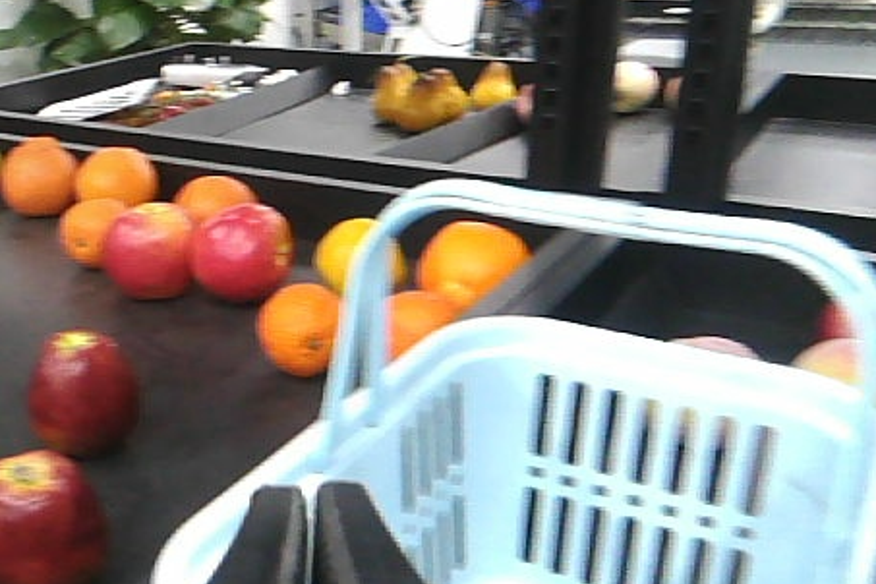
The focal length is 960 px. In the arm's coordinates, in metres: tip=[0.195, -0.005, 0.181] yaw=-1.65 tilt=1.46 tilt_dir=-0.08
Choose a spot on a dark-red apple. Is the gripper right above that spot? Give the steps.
Dark-red apple: pixel (33, 548)
Spot straight below the gripper: below the picture
Error right in the picture ≈ -0.131 m
Error up in the picture ≈ 0.288 m
Picture right, in the arm's axes = (cos(yaw), sin(yaw)) = (cos(-1.65), sin(-1.65)) = (-0.079, -0.997)
Picture up, in the arm's axes = (-sin(yaw), cos(yaw)) = (0.997, -0.079)
Move = error right × picture right + error up × picture up = -0.131 × (-0.079, -0.997) + 0.288 × (0.997, -0.079) = (0.297, 0.108) m
Target = tip + move = (0.195, -0.005) + (0.297, 0.108) = (0.492, 0.103) m
Distance to move = √(0.297² + 0.108²) = 0.316 m
Lined up (within 0.02 m)? 0.316 ≥ 0.02, so no
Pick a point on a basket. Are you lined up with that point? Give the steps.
Basket: pixel (652, 521)
Spot straight below the gripper: below the picture
Error right in the picture ≈ 0.174 m
Error up in the picture ≈ 0.279 m
Picture right, in the arm's axes = (cos(yaw), sin(yaw)) = (cos(-1.65), sin(-1.65)) = (-0.079, -0.997)
Picture up, in the arm's axes = (-sin(yaw), cos(yaw)) = (0.997, -0.079)
Move = error right × picture right + error up × picture up = 0.174 × (-0.079, -0.997) + 0.279 × (0.997, -0.079) = (0.264, -0.196) m
Target = tip + move = (0.195, -0.005) + (0.264, -0.196) = (0.459, -0.201) m
Distance to move = √(0.264² + (-0.196)²) = 0.329 m
Lined up (within 0.02 m)? 0.329 ≥ 0.02, so no
